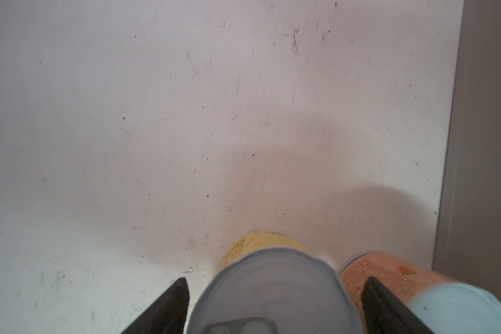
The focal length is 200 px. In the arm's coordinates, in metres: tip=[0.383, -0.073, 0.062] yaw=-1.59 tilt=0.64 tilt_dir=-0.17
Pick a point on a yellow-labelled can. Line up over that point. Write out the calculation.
Yellow-labelled can: pixel (274, 310)
Going straight down, the gripper lands at: (272, 292)
Offset right in the image: about 0.000 m
Offset up in the image: about -0.004 m
Image right, in the arm's axes = (cos(yaw), sin(yaw)) = (cos(-1.59), sin(-1.59)) = (-0.019, -1.000)
Image up, in the arm's axes = (-sin(yaw), cos(yaw)) = (1.000, -0.019)
Move = offset right * image right + offset up * image up = 0.000 * (-0.019, -1.000) + (-0.004) * (1.000, -0.019) = (-0.004, 0.000) m
New position = tip + move = (0.383, -0.073) + (-0.004, 0.000) = (0.379, -0.073) m
Length of the move = sqrt((-0.004)^2 + 0.000^2) = 0.004 m
Lined up before moving (within 0.02 m)? 0.004 < 0.02, so yes
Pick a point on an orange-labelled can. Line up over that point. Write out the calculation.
Orange-labelled can: pixel (390, 277)
Going straight down, the gripper lands at: (272, 292)
Offset right in the image: about 0.065 m
Offset up in the image: about 0.001 m
Image right, in the arm's axes = (cos(yaw), sin(yaw)) = (cos(-1.59), sin(-1.59)) = (-0.019, -1.000)
Image up, in the arm's axes = (-sin(yaw), cos(yaw)) = (1.000, -0.019)
Move = offset right * image right + offset up * image up = 0.065 * (-0.019, -1.000) + 0.001 * (1.000, -0.019) = (0.000, -0.065) m
New position = tip + move = (0.383, -0.073) + (0.000, -0.065) = (0.383, -0.138) m
Length of the move = sqrt(0.000^2 + (-0.065)^2) = 0.065 m
Lined up before moving (within 0.02 m)? 0.065 >= 0.02, so no
